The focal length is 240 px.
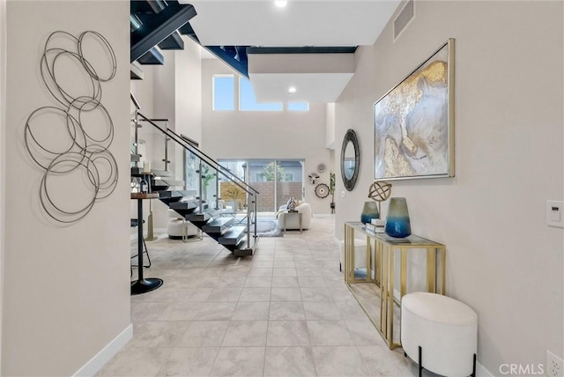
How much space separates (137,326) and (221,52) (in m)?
4.50

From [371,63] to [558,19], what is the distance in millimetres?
2295

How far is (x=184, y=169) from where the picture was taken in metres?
5.64

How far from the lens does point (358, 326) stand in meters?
2.14

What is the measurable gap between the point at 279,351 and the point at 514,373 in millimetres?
1403

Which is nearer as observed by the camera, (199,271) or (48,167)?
(48,167)

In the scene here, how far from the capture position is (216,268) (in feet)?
12.1

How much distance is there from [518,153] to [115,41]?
274cm

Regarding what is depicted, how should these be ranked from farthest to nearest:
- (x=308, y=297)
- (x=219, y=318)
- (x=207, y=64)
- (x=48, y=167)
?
(x=207, y=64), (x=308, y=297), (x=219, y=318), (x=48, y=167)

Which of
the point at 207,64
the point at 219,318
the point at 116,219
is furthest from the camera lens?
the point at 207,64

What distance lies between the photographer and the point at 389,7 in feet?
8.20

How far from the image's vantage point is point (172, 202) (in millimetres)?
4102

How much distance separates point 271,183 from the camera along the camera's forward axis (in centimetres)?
991

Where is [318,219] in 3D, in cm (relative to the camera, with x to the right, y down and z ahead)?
(136, 116, 891)

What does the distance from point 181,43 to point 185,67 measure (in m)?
3.79

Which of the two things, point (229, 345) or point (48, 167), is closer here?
point (48, 167)

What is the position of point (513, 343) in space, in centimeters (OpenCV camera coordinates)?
(126, 85, 131)

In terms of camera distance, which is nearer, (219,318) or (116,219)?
(116,219)

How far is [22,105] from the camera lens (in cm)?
122

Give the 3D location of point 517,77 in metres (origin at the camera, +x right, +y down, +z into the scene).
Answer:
(1.25, -0.59, 1.27)

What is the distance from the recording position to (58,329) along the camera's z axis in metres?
1.39

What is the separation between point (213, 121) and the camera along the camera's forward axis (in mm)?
9398

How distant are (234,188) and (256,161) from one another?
2417mm
